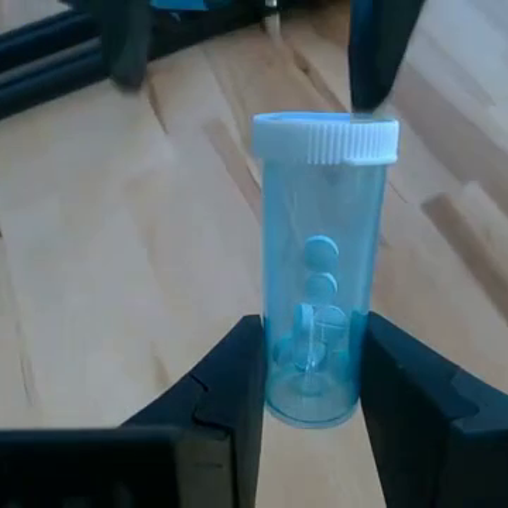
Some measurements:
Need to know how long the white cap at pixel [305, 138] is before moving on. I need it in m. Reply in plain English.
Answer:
The longest measurement of the white cap at pixel [305, 138] is around 0.03 m.
